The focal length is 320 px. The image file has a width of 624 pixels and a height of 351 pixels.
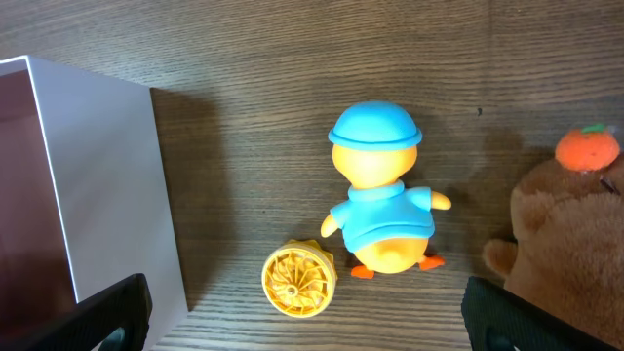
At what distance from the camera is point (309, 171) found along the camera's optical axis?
0.755 ft

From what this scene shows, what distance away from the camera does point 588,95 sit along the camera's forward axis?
19.0 centimetres

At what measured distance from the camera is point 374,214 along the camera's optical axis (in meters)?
0.182

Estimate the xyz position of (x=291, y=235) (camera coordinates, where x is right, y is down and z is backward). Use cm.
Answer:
(-1.4, 4.6, -23.7)

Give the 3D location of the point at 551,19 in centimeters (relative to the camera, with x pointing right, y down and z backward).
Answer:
(14.7, -9.4, -19.0)

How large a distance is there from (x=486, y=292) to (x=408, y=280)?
0.481 feet

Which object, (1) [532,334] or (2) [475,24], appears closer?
(1) [532,334]

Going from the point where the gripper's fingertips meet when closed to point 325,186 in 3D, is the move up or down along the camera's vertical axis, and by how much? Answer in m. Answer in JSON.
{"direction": "up", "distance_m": 0.026}

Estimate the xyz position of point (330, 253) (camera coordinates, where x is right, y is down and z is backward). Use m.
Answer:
(0.015, 0.057, -0.228)

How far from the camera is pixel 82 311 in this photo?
0.224 feet

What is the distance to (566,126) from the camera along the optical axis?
0.634ft

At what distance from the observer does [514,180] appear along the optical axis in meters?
0.202

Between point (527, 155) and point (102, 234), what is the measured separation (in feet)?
0.885

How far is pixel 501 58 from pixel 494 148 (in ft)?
0.187

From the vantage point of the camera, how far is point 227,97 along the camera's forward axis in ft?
0.782

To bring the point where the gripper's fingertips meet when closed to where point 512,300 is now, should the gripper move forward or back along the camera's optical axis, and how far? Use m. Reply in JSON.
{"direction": "back", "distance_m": 0.019}

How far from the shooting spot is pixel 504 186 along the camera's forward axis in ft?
0.668

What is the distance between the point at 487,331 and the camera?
0.271ft

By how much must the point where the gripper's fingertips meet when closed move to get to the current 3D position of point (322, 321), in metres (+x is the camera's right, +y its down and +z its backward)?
(0.010, 0.076, -0.143)

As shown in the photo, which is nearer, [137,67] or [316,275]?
[316,275]

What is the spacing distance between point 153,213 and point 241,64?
0.423 feet

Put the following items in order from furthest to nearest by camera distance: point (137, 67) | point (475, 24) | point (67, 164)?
point (137, 67) > point (475, 24) > point (67, 164)

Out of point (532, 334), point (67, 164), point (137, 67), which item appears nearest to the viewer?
point (532, 334)

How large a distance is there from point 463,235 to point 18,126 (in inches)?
14.78

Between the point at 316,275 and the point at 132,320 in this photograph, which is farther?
the point at 316,275

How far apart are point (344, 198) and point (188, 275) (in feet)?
0.474

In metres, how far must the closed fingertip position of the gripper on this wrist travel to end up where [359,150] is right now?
0.100
